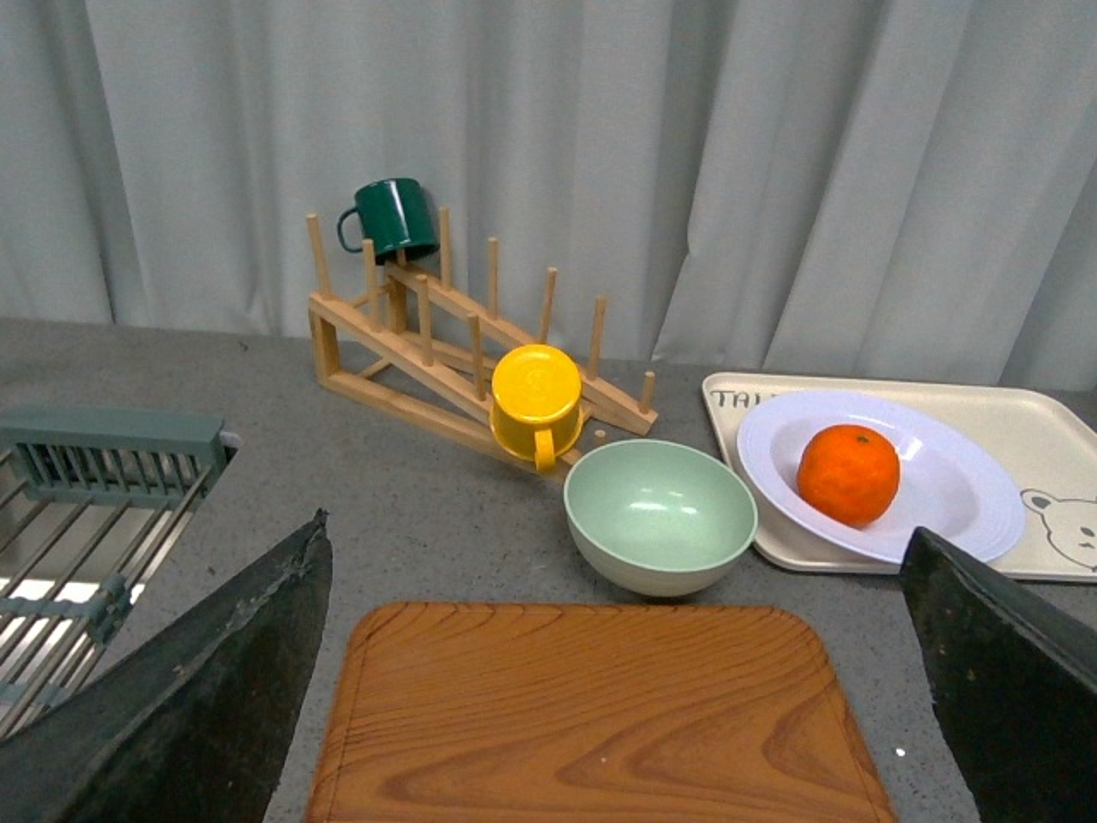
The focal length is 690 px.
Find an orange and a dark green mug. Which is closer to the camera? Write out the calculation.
Orange: pixel (847, 475), depth ≈ 51.6 cm
Dark green mug: pixel (389, 206), depth ≈ 65.7 cm
Depths: 51.6 < 65.7
Closer to the camera: orange
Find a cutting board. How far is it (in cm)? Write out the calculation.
Location: (477, 710)
Endpoints: (331, 712), (851, 712)
Apparent size = 851 - 331 = 520 px
Actual size ≈ 30.4 cm
Depth = focal length × actual size / apparent size = 690 × 30.4 / 520 = 40.3 cm
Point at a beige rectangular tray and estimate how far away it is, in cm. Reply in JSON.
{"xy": [1034, 436], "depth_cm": 70.0}
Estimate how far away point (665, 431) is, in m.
0.660
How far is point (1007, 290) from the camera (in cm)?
71.3
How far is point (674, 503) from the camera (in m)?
0.538
